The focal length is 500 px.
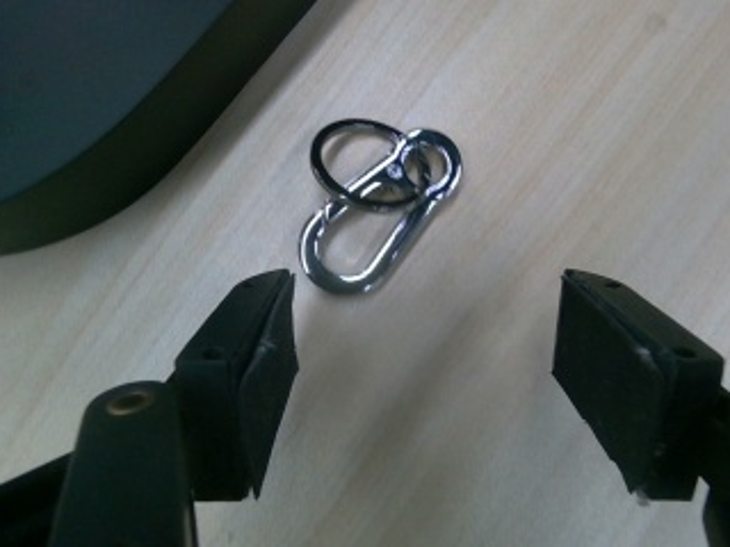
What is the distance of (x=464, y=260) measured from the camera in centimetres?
12.6

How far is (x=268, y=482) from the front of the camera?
12.1 cm

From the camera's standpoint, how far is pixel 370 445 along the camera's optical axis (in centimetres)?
12.2

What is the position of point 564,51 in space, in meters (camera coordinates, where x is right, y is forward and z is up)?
(0.054, 0.132, 0.060)

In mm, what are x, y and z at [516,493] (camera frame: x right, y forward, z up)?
(37, 121, -54)

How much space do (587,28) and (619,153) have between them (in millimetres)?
36

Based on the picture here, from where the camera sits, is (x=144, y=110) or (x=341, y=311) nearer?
(x=144, y=110)

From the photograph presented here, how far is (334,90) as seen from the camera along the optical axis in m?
0.13

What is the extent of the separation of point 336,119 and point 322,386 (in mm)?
69

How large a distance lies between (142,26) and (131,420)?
0.11 m

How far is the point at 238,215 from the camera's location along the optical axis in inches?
5.02

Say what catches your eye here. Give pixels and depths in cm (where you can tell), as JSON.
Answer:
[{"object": "silver carabiner clip", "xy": [382, 210], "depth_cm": 12.6}, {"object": "dark key ring", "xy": [359, 160]}]

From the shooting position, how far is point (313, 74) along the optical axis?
0.13 meters

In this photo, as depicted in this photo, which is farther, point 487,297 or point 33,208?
point 487,297

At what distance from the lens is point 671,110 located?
130 mm

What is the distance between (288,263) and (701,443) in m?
0.09

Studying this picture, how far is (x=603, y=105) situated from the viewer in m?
0.13

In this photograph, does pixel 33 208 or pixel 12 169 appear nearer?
pixel 33 208
